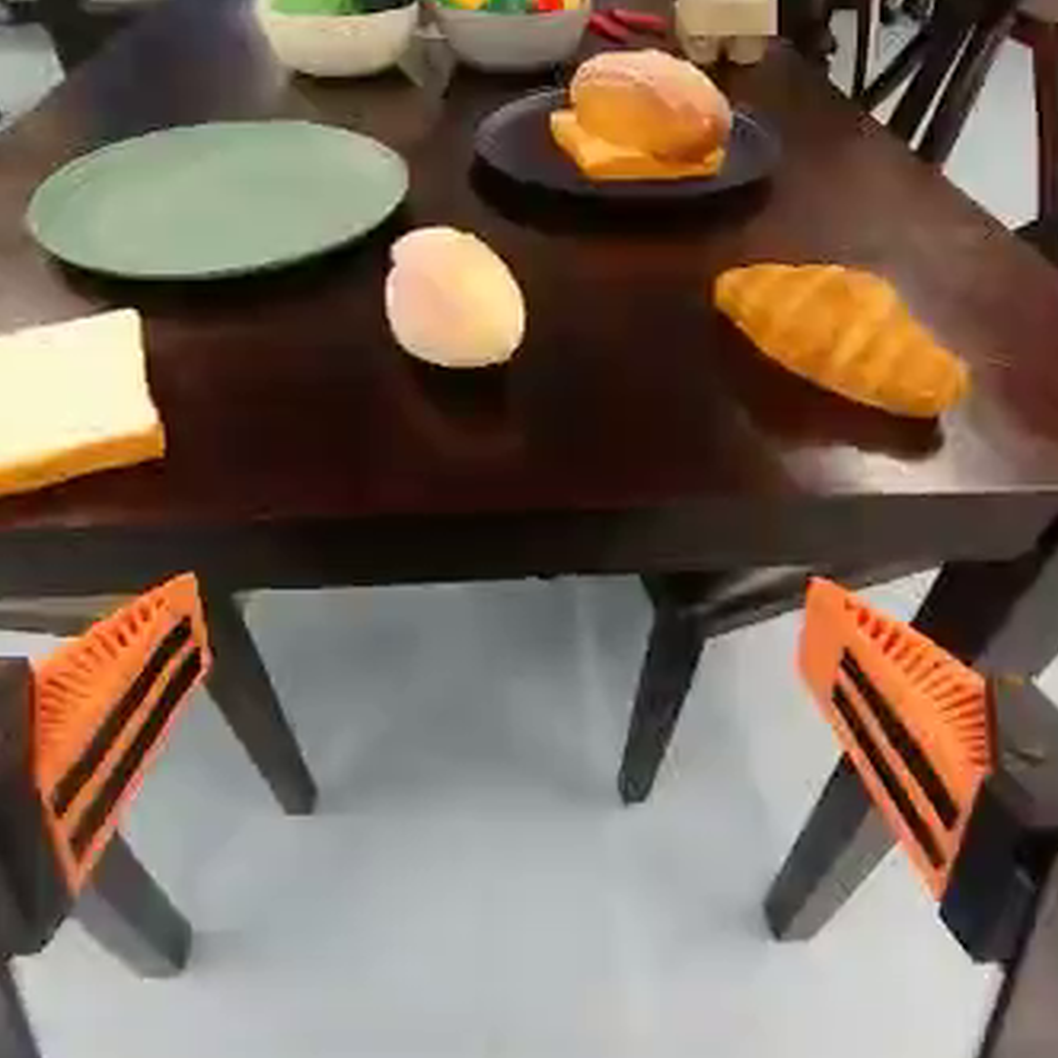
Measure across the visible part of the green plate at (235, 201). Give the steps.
Real size: about 24.8 cm
Endpoints: (26, 211), (405, 193)
Size in pixels = sqrt((405 - 26)^2 + (211 - 193)^2) = 379 px
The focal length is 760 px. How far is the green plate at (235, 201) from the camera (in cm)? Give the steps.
Distance from the camera = focal length * real size / size in pixels = 760 * 24.8 / 379 = 49.7 cm
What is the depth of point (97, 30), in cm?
230.6
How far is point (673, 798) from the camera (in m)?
0.925
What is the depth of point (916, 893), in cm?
85.5
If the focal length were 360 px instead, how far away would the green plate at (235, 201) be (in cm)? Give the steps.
Distance from the camera = focal length * real size / size in pixels = 360 * 24.8 / 379 = 23.6 cm
